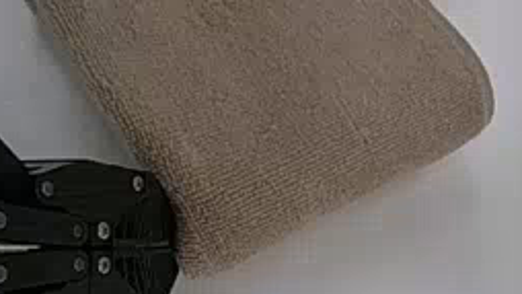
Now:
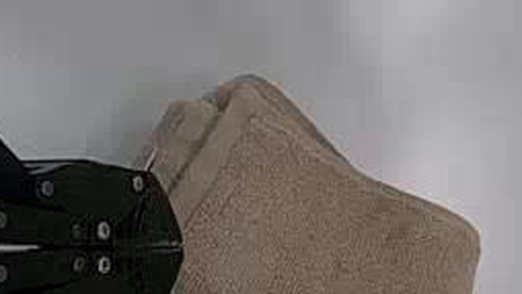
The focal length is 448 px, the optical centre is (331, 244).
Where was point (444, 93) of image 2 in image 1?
out of view
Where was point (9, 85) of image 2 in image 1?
out of view
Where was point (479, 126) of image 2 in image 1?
out of view
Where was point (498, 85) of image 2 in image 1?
out of view
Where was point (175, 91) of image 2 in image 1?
out of view
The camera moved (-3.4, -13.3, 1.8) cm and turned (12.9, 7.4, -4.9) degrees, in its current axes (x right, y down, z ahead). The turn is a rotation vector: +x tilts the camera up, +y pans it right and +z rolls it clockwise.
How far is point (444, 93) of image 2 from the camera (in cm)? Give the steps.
In image 1: out of view, so can't triangulate
Estimated depth ≈ 39.4 cm
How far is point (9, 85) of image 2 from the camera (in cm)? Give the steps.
In image 1: out of view, so can't triangulate
Estimated depth ≈ 22.1 cm
